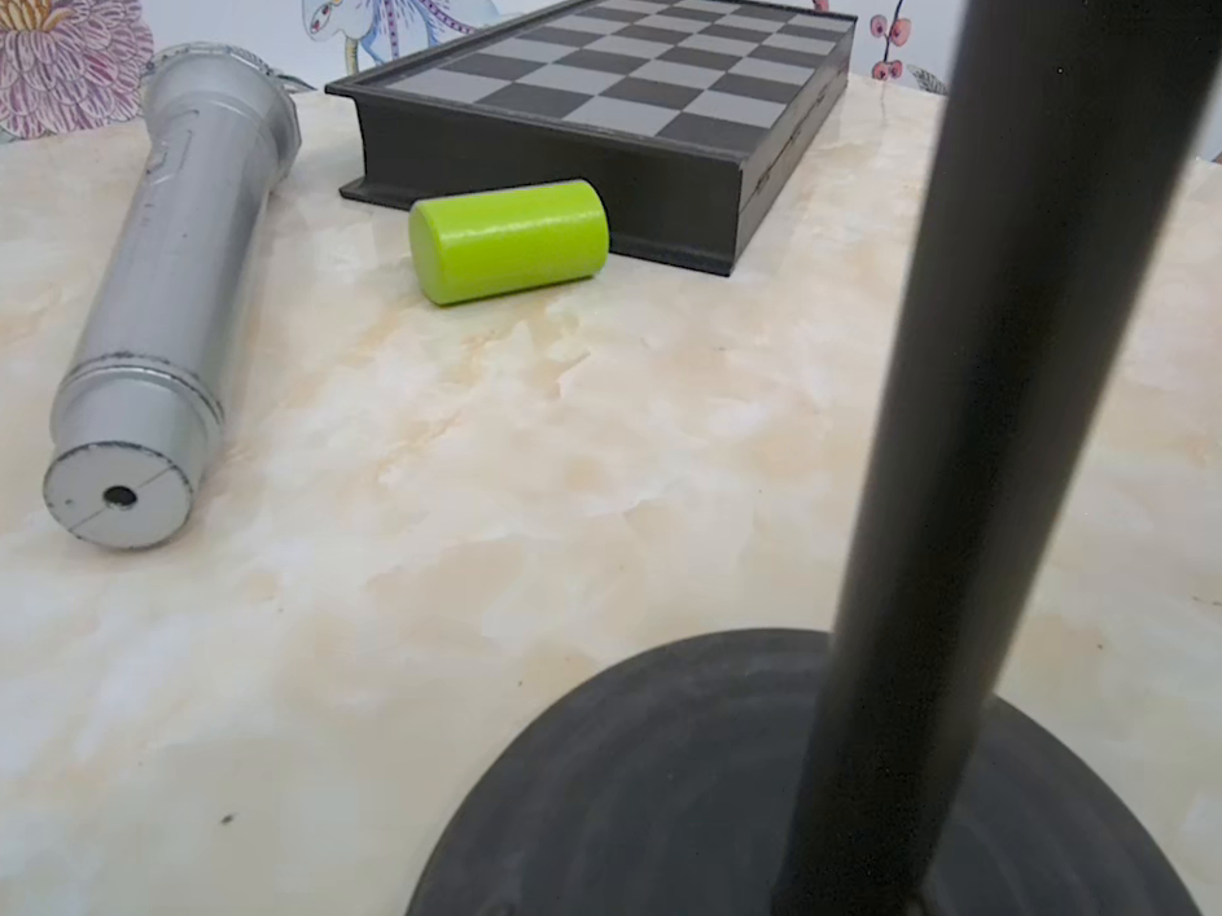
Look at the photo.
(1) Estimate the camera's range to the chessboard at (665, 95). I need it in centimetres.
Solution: around 35.9 cm
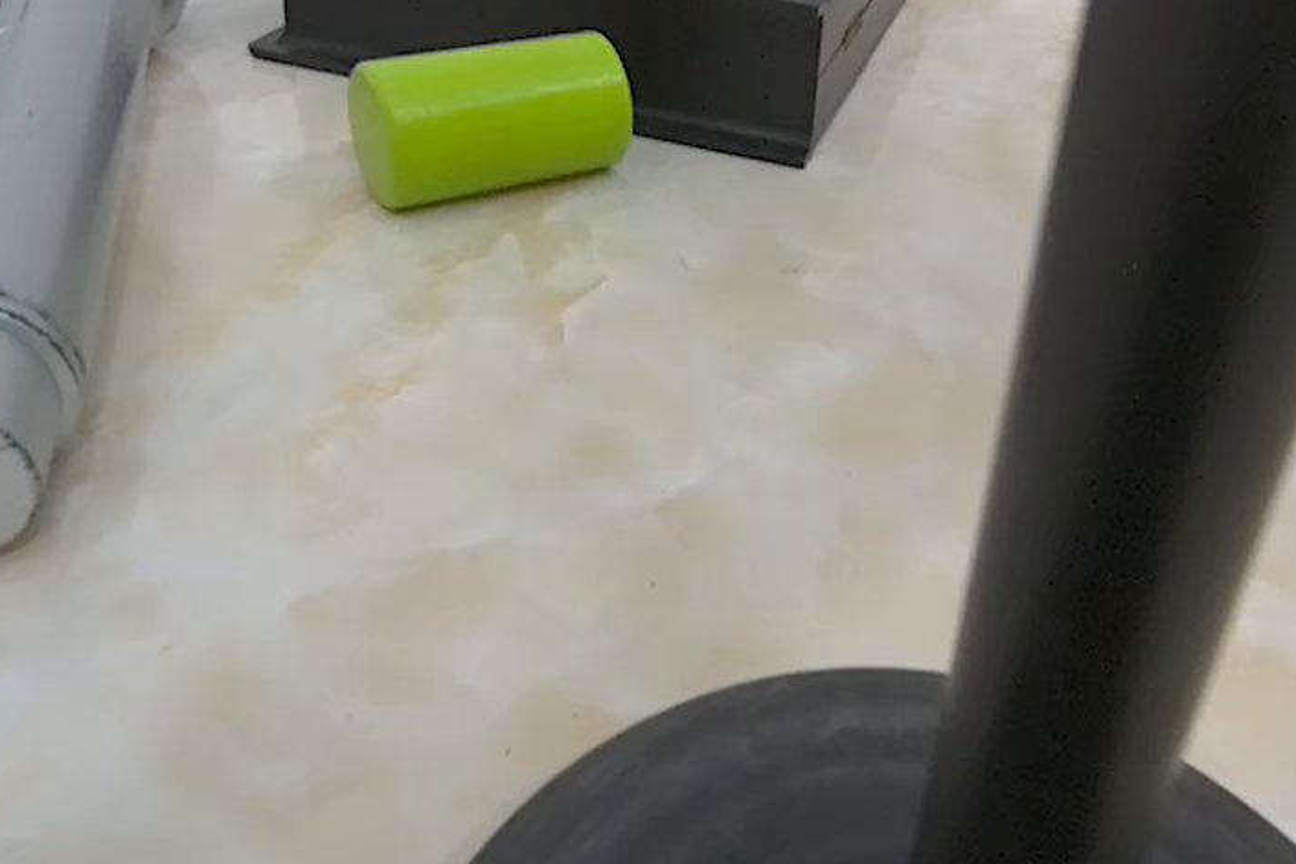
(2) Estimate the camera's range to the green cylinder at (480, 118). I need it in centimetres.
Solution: around 26.7 cm
